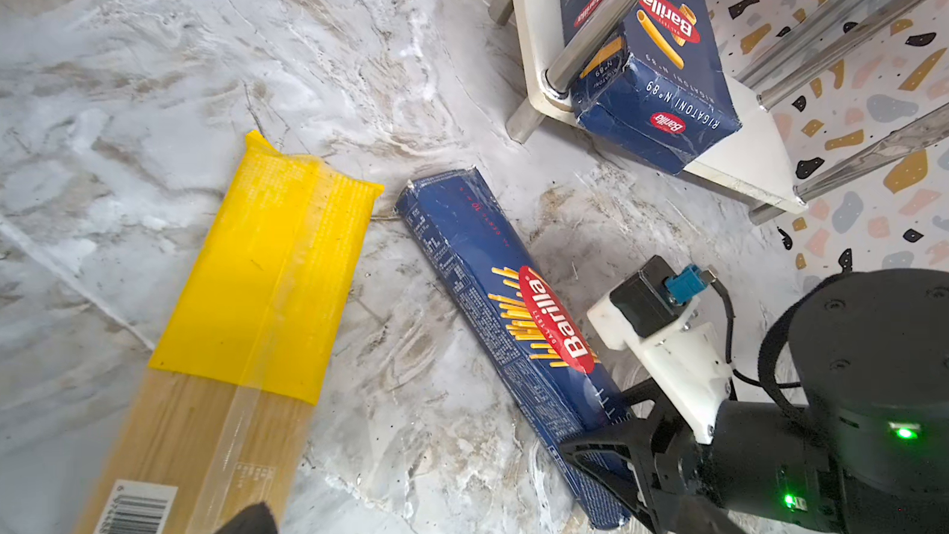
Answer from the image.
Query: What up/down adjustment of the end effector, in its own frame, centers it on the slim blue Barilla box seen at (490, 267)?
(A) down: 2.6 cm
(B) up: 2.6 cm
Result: (A)
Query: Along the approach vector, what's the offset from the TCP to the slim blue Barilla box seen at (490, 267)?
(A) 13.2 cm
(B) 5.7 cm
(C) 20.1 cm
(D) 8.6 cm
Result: (C)
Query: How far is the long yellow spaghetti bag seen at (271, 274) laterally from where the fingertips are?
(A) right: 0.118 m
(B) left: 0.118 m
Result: (B)
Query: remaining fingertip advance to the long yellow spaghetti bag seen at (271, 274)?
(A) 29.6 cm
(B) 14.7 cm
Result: (B)
